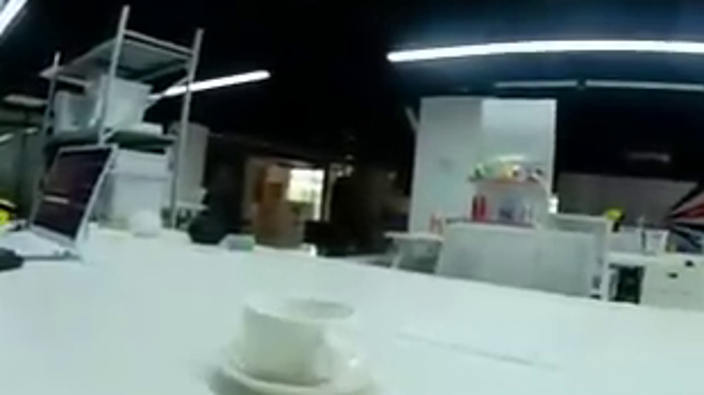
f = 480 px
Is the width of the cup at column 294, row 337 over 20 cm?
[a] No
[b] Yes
[a] No
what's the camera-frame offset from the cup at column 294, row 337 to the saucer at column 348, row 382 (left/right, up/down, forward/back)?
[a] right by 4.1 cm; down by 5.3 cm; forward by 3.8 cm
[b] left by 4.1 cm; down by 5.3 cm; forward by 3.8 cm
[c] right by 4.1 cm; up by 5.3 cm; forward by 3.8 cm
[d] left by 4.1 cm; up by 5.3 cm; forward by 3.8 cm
[a] right by 4.1 cm; down by 5.3 cm; forward by 3.8 cm
